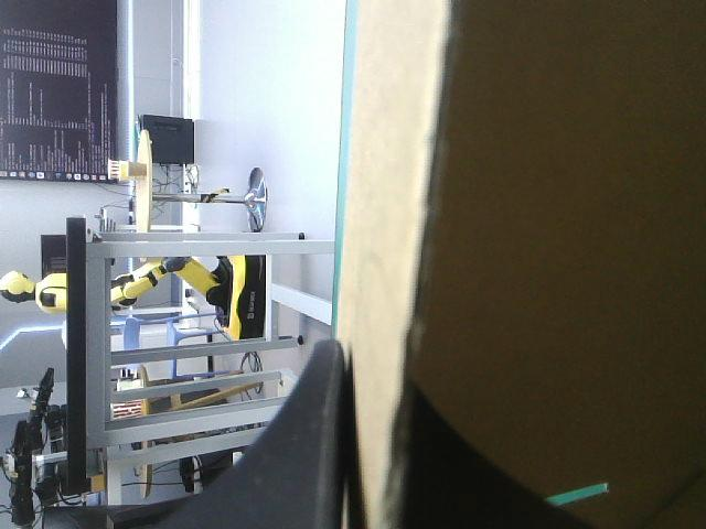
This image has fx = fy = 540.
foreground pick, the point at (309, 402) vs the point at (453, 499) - The point at (453, 499)
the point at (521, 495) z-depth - 0.063 m
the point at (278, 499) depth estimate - 0.064 m
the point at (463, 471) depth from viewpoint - 0.069 m
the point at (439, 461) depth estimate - 0.072 m
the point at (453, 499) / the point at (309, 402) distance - 0.032 m
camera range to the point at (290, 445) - 0.077 m
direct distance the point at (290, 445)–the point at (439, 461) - 0.021 m
